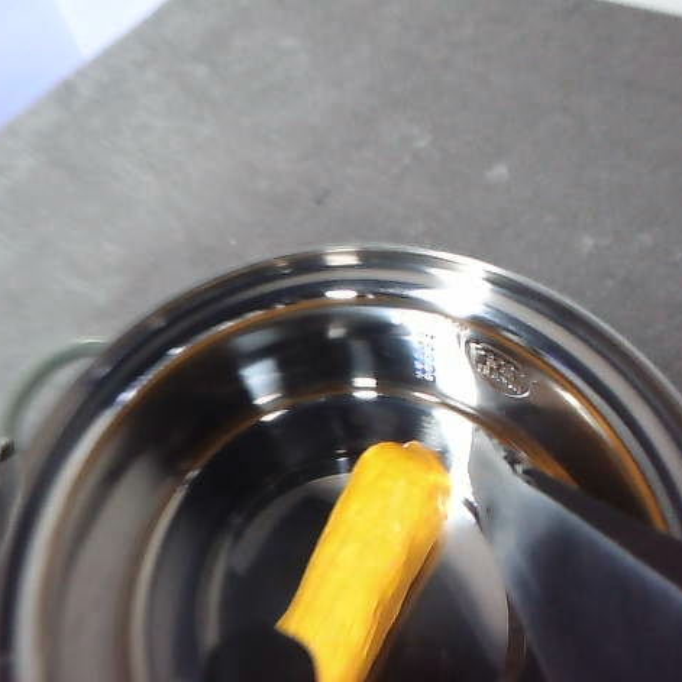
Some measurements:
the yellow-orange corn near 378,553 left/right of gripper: right
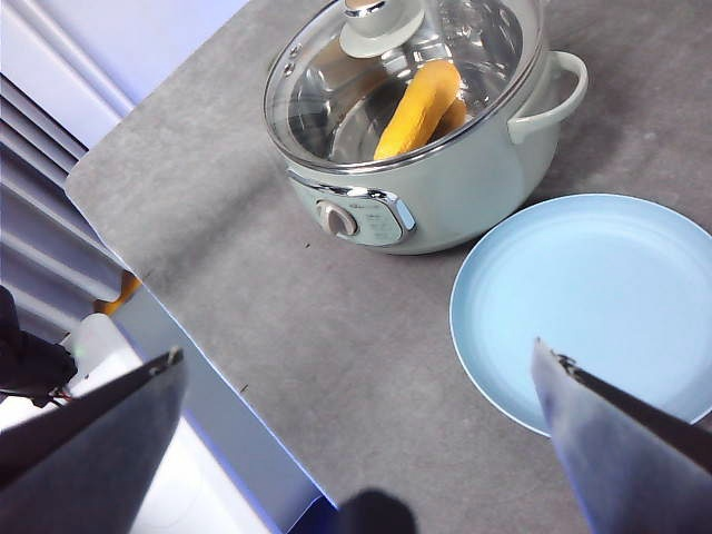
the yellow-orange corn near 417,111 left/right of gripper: right
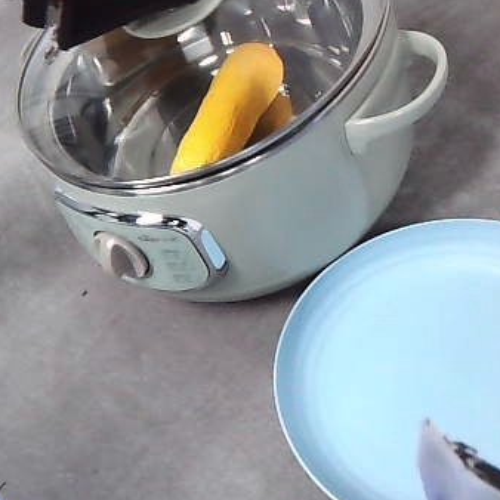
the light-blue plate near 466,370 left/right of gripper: right
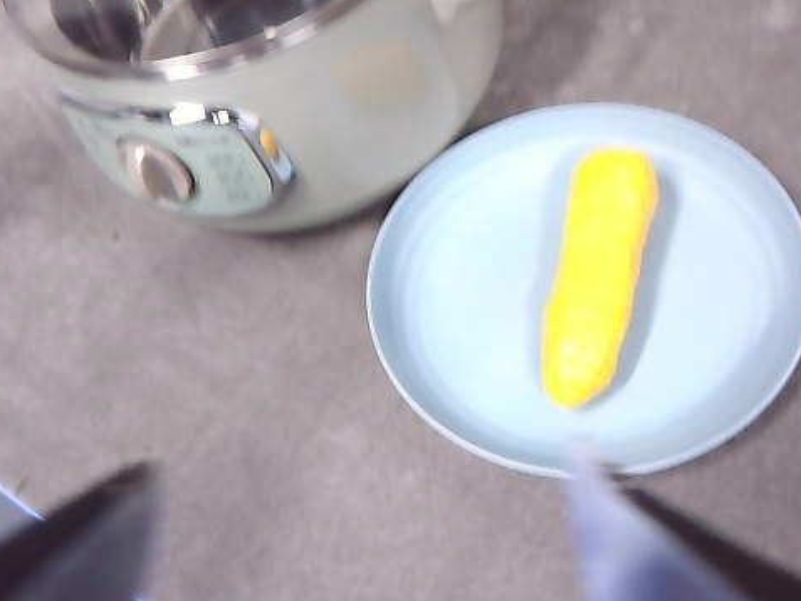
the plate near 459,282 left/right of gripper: right
